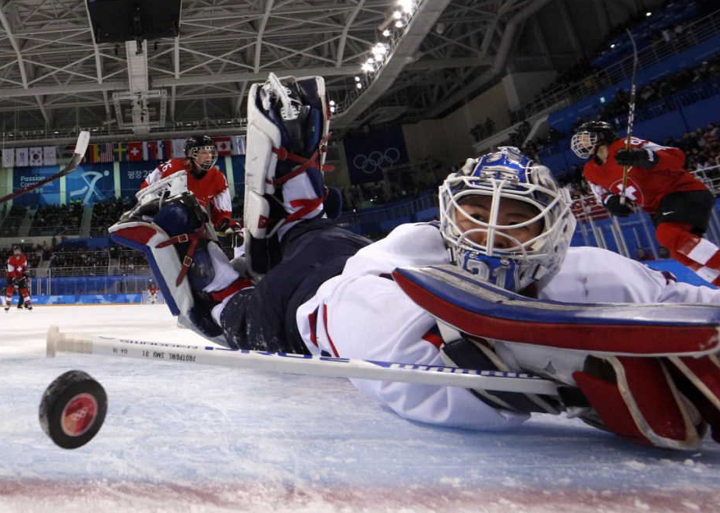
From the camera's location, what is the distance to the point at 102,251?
19.7m

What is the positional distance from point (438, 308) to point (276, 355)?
27 cm

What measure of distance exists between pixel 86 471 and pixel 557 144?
50.7ft

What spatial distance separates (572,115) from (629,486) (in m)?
16.1

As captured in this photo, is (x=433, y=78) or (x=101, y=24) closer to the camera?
(x=101, y=24)

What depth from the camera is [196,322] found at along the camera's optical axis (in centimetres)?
232

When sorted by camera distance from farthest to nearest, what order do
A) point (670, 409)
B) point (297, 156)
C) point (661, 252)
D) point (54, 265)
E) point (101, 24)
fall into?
point (54, 265) > point (101, 24) > point (661, 252) > point (297, 156) > point (670, 409)

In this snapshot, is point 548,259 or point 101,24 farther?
point 101,24

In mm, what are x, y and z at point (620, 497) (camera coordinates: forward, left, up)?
(657, -340, -315)

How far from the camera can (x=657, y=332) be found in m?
0.68

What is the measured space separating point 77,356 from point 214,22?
15.1m

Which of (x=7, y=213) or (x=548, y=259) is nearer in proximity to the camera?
(x=548, y=259)

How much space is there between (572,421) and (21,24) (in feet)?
57.9

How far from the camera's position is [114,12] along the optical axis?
8088mm

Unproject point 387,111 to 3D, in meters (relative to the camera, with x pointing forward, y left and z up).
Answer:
(22.73, -1.22, 6.44)

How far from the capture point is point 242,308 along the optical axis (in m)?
1.87

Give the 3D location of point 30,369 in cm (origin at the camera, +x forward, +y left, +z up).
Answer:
(193, 123, -42)

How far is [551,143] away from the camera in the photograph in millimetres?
14863

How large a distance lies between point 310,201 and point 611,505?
1708mm

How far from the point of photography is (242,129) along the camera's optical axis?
21587mm

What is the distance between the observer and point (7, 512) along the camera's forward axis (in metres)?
0.64

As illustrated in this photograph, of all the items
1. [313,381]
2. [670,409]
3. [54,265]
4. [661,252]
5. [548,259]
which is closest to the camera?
[670,409]

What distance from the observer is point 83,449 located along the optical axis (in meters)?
0.90
